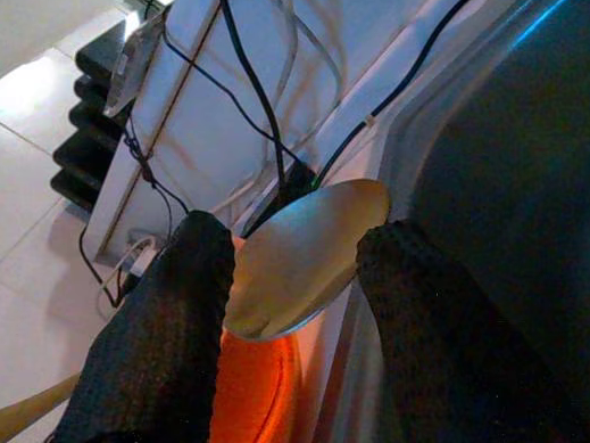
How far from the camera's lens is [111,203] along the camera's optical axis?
27.72 inches

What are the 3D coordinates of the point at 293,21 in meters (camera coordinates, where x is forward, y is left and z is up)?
(0.390, 0.001, 0.176)

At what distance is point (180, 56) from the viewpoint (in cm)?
46.1

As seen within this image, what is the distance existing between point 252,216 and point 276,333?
18.54 inches

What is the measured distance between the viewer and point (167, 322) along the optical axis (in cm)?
6.4

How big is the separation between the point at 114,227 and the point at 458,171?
62.2 cm

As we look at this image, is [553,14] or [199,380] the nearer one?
[199,380]

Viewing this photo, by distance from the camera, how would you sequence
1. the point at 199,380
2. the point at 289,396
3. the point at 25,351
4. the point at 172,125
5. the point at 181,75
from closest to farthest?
the point at 199,380 < the point at 289,396 < the point at 181,75 < the point at 172,125 < the point at 25,351

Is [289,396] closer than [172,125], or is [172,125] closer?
[289,396]

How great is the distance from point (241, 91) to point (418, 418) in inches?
17.60

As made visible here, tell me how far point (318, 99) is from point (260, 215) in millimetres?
158

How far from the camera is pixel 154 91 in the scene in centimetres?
50.8

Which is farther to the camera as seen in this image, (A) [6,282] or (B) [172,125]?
(A) [6,282]

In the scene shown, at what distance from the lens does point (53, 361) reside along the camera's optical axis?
0.746m

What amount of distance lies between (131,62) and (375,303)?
43.7 centimetres

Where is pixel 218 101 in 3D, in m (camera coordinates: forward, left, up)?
(0.497, 0.085, 0.134)

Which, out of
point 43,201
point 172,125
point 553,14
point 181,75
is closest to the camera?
point 553,14

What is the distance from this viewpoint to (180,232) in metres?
0.092

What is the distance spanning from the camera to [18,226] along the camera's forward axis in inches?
31.54

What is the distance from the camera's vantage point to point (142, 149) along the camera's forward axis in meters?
0.578

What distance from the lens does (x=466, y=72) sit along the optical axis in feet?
1.079

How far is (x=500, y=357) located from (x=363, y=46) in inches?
15.90

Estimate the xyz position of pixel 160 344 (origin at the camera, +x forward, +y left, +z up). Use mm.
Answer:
(61, 18, -17)
